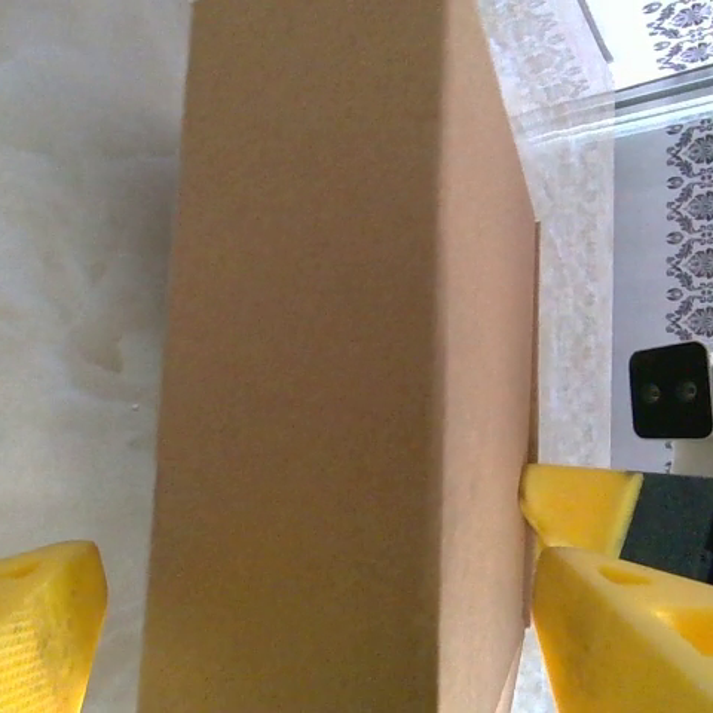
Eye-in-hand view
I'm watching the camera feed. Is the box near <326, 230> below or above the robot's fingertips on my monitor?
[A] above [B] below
[A]
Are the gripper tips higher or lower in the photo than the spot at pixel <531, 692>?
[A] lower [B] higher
[B]
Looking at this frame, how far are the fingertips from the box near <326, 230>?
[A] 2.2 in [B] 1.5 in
[A]
